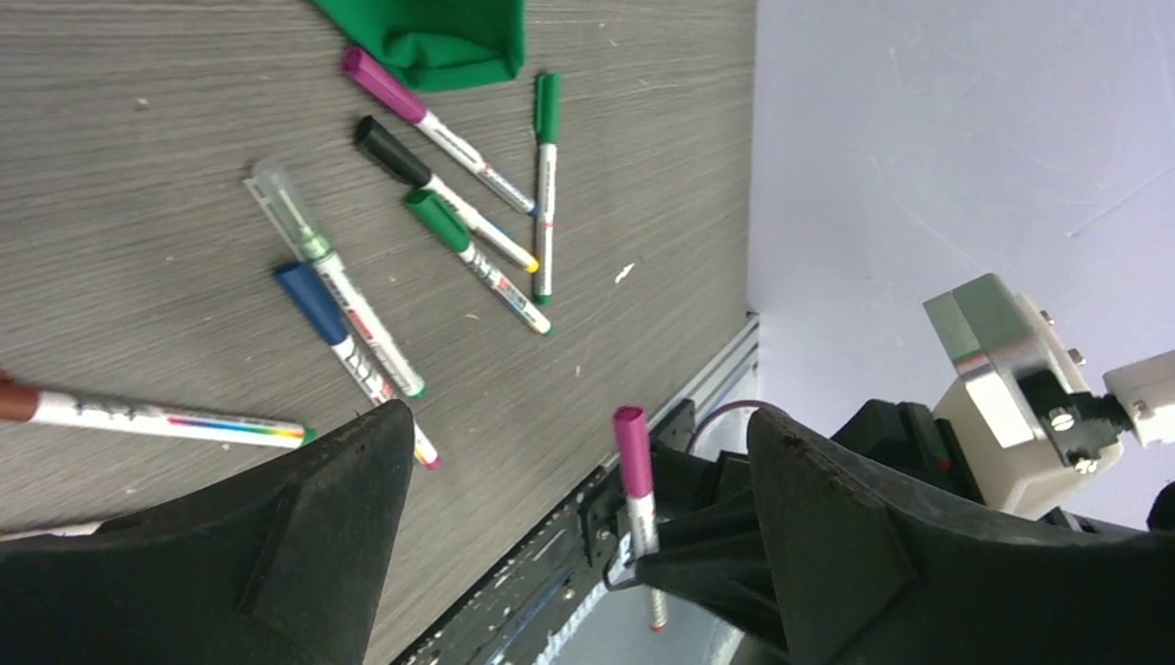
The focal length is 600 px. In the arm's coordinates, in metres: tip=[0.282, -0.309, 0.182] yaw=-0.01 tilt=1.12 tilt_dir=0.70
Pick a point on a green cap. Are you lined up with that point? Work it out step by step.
Green cap: pixel (549, 93)
Spot straight below the gripper: (233, 327)
Offset right in the picture ≈ 0.189 m
Offset up in the picture ≈ 0.107 m
Picture right, in the arm's axes = (cos(yaw), sin(yaw)) = (cos(-0.01), sin(-0.01)) = (1.000, -0.010)
Picture up, in the arm's axes = (-sin(yaw), cos(yaw)) = (0.010, 1.000)
Move = offset right × picture right + offset up × picture up = 0.189 × (1.000, -0.010) + 0.107 × (0.010, 1.000) = (0.190, 0.105) m
Target = tip + move = (0.282, -0.309) + (0.190, 0.105) = (0.472, -0.204) m
Distance to move = √(0.190² + 0.105²) = 0.217 m
Lined up (within 0.02 m)? 0.217 ≥ 0.02, so no
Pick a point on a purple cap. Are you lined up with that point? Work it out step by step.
Purple cap: pixel (369, 75)
Spot straight below the gripper: (233, 327)
Offset right in the picture ≈ 0.062 m
Offset up in the picture ≈ 0.100 m
Picture right, in the arm's axes = (cos(yaw), sin(yaw)) = (cos(-0.01), sin(-0.01)) = (1.000, -0.010)
Picture up, in the arm's axes = (-sin(yaw), cos(yaw)) = (0.010, 1.000)
Move = offset right × picture right + offset up × picture up = 0.062 × (1.000, -0.010) + 0.100 × (0.010, 1.000) = (0.063, 0.099) m
Target = tip + move = (0.282, -0.309) + (0.063, 0.099) = (0.345, -0.210) m
Distance to move = √(0.063² + 0.099²) = 0.117 m
Lined up (within 0.02 m)? 0.117 ≥ 0.02, so no
